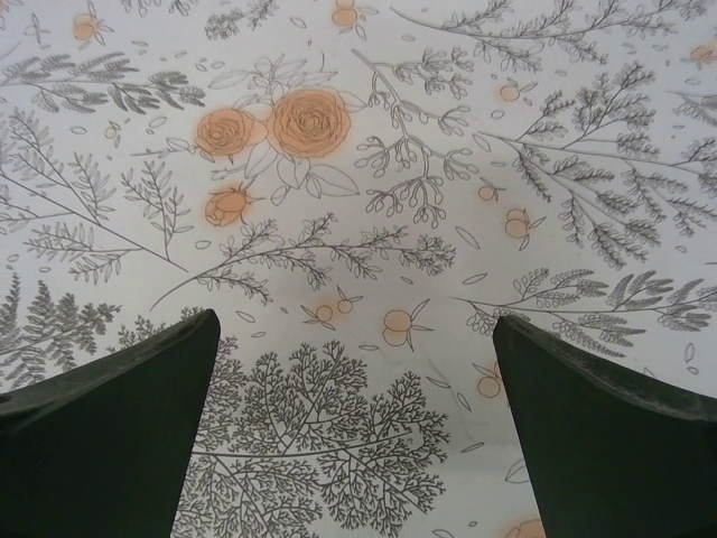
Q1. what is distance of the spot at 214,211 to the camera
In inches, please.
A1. 7.9 in

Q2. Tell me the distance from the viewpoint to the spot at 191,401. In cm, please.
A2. 12.7 cm

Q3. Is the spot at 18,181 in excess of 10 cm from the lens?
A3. yes

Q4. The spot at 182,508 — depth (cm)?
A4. 16.5 cm

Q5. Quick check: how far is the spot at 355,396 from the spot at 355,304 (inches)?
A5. 1.5 in

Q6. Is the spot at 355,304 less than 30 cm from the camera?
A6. yes

